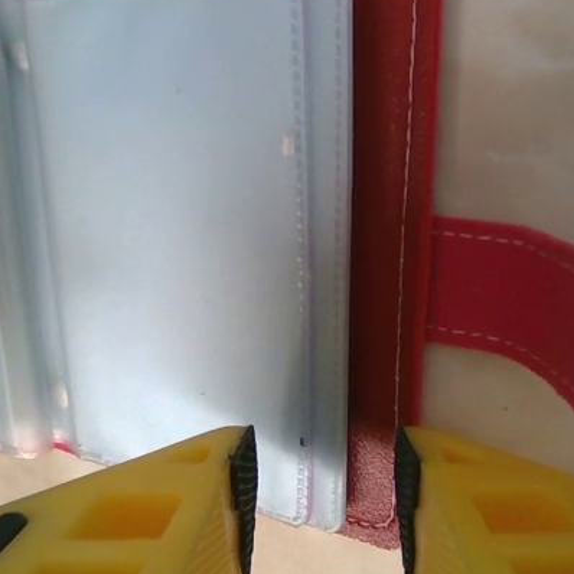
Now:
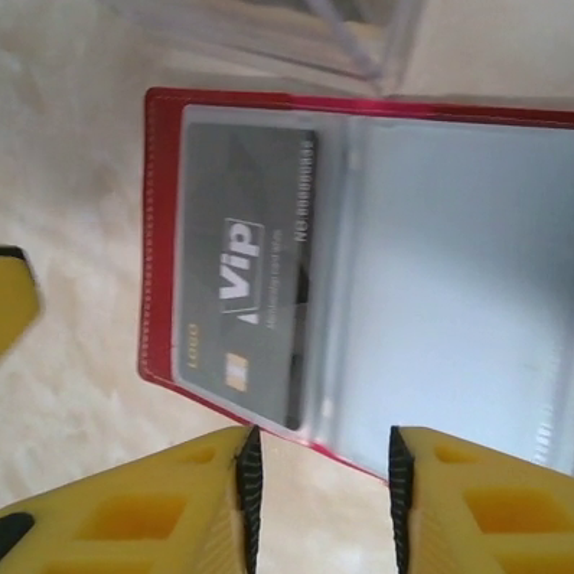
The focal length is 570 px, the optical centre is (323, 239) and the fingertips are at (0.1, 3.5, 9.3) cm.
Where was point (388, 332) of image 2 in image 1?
[102, 286]
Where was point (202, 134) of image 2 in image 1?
out of view
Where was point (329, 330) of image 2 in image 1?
[39, 297]
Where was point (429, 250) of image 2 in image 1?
[129, 166]
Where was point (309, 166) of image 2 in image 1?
out of view
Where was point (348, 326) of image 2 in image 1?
[60, 287]
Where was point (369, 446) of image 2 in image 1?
[118, 435]
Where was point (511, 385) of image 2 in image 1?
[247, 329]
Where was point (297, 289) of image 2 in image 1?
out of view
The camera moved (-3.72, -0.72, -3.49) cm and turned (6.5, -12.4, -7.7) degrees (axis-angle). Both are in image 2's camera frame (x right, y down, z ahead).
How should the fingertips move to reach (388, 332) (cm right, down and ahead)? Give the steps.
Match in image 1: (102, 286)
Lens distortion: small
Without the rotation = (102, 286) rotated by (-6.5, 12.4, 7.7) degrees = (225, 327)
Disparity in x = 225 - 388 = -163 px
Pixels from centre = 225 - 323 = -98 px
Depth = (focal length * move right - pixels from centre * move ahead) / disparity = (570 * (-3.72) - (-98) * (-3.49)) / (-163) = (-2120.4 - 342.02) / (-163) = -2462.42 / (-163) = 15.1 cm
Right of the camera = (x - centre x) * depth / focal length = (388 - 323) * 15.1 / 570 = 1.7 cm
Down from the camera = (y - centre y) * depth / focal length = (332 - 239) * 15.1 / 570 = 2.5 cm
From the fingertips = (right, down, depth) - fingertips = (1.7, 2.5, 15.1) - (0.1, 3.5, 9.3) = (1.6, -1.0, 5.8) cm
Would closing now pinch that exact spot? no
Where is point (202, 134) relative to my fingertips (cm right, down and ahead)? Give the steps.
Match in image 1: out of view, so can't triangulate
Depth ≈ 17.8 cm
Right of the camera = (x - centre x) * depth / focal length = (202 - 323) * 17.8 / 570 = -3.8 cm
Down from the camera = (y - centre y) * depth / focal length = (134 - 239) * 17.8 / 570 = -3.3 cm
From the fingertips = (right, down, depth) - fingertips = (-3.8, -3.3, 17.8) - (0.1, 3.5, 9.3) = (-3.9, -6.8, 8.5) cm
Would closing now pinch that exact spot? no
